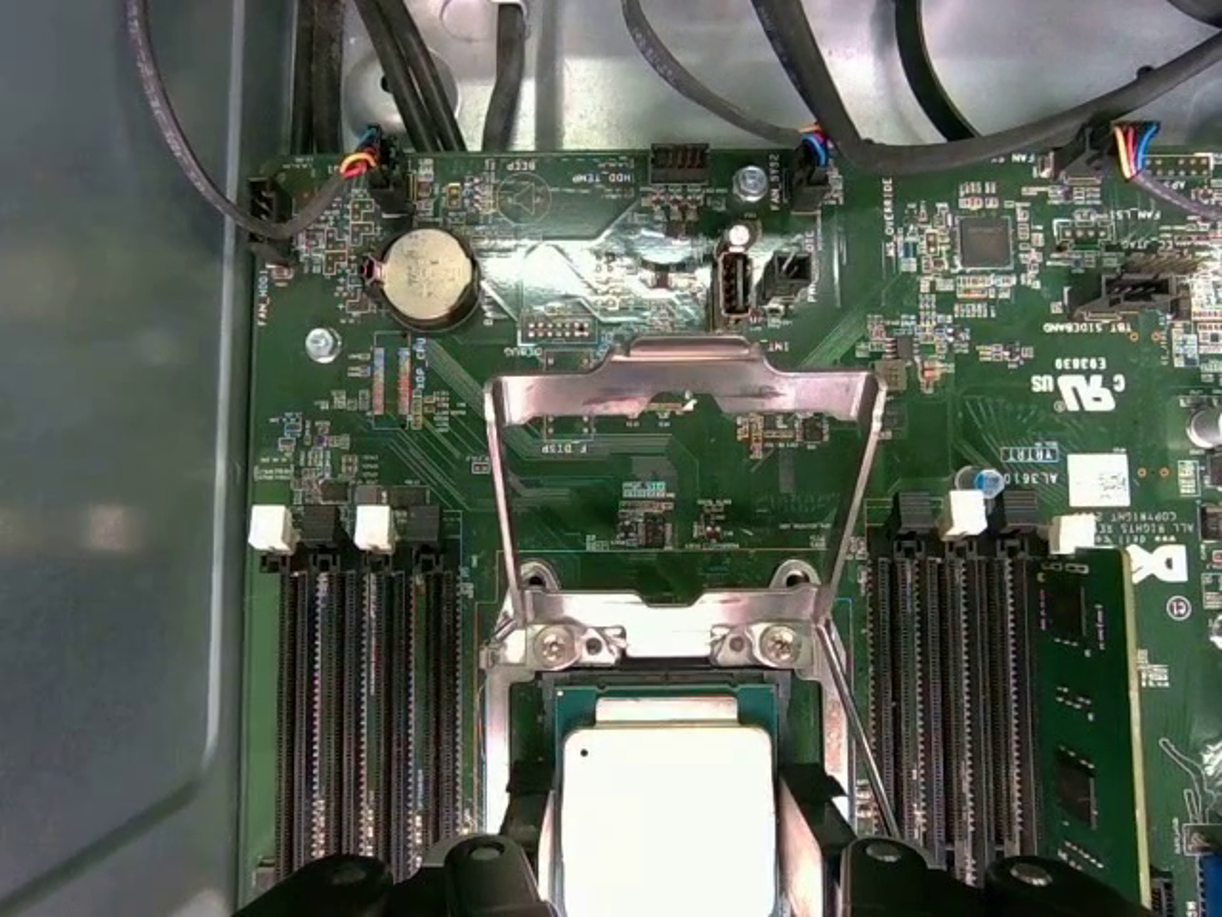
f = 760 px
width of the coin battery in scene: 0.022m
the green motherboard at column 631, row 507 distance from the coin battery at column 428, row 277: 0.065m
range to the coin battery: 0.161m
measured depth of the memory module: 0.139m
